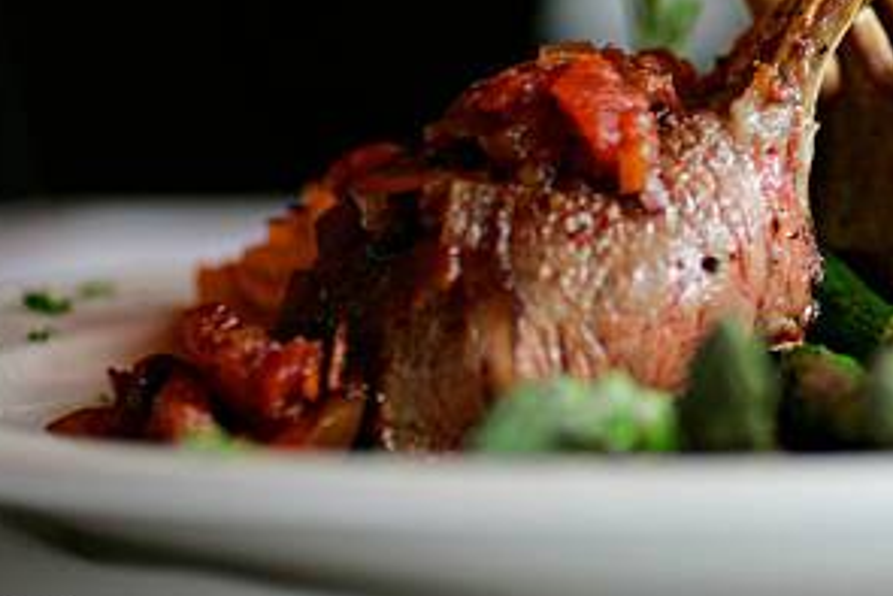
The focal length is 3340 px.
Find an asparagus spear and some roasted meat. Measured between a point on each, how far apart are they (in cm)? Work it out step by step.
Asparagus spear: at (579, 419), depth ≈ 31.6 cm
Roasted meat: at (724, 155), depth ≈ 34.6 cm
Difference across the image ≈ 2.7 cm
Depth difference = 34.6 − 31.6 = 3.0 cm
Total distance = √(difference across the image² + depth difference²) = √(2.7² + 3.0²) = 4.0 cm
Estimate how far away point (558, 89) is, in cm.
34.5
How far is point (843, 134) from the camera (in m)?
0.384
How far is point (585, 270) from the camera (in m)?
0.335
